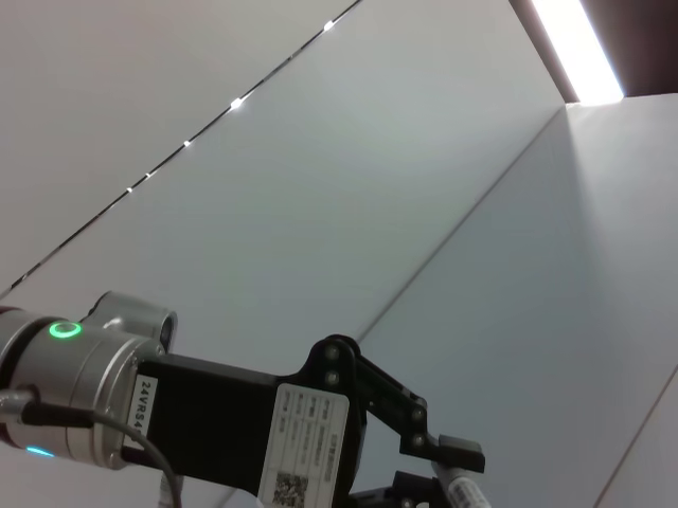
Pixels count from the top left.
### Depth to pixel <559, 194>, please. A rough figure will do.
0.95 m

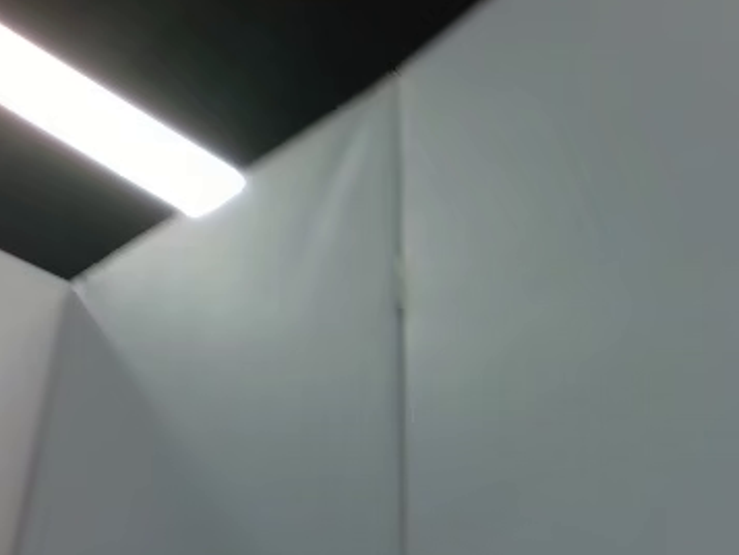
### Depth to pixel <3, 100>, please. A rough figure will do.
3.26 m

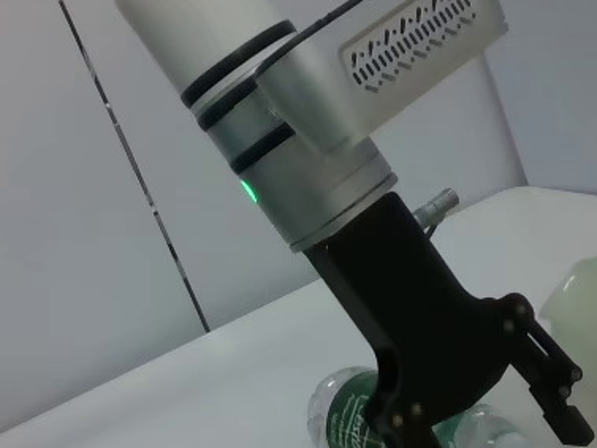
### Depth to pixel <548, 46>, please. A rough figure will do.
0.85 m

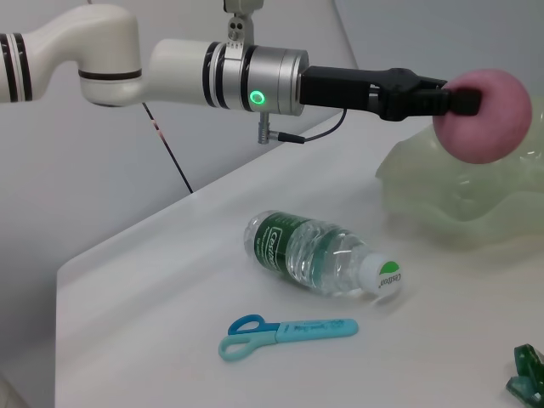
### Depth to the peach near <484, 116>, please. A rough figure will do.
0.38 m

